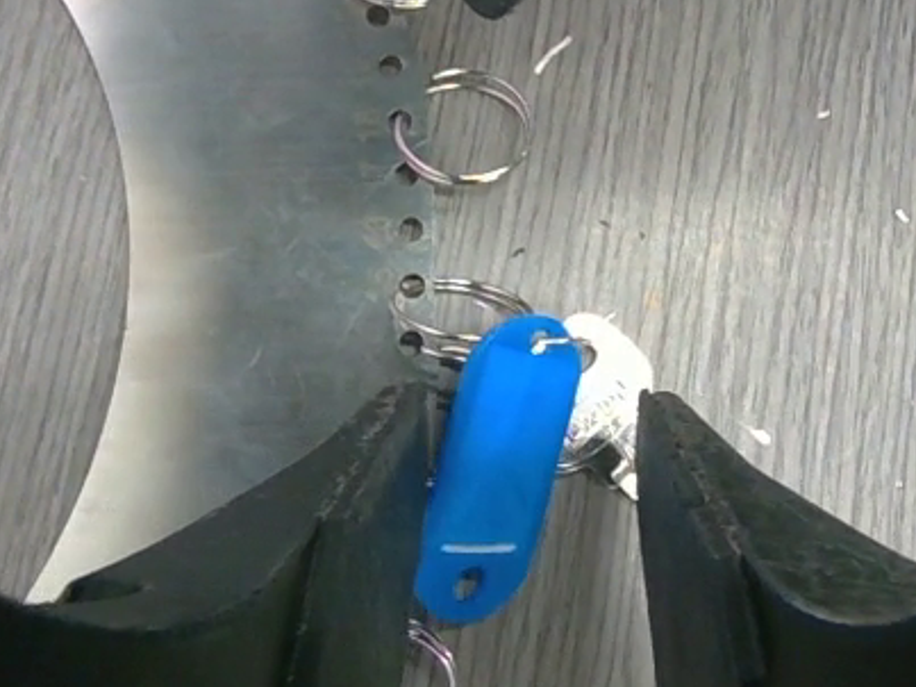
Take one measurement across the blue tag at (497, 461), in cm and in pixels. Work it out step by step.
Physical size ~ 4.8 cm
Edge pixels: (459, 622), (533, 317)
Size in the image = sqrt((533 - 459)**2 + (622 - 317)**2) = 314 px
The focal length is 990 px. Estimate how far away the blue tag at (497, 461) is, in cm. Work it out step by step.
Distance from the camera = focal length * physical size / size in the image = 990 * 4.8 / 314 = 15.1 cm
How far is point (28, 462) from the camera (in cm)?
15.0
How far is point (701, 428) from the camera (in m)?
0.121
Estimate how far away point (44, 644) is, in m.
0.042
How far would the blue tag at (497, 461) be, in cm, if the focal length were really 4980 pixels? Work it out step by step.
Distance from the camera = focal length * physical size / size in the image = 4980 * 4.8 / 314 = 76.1 cm
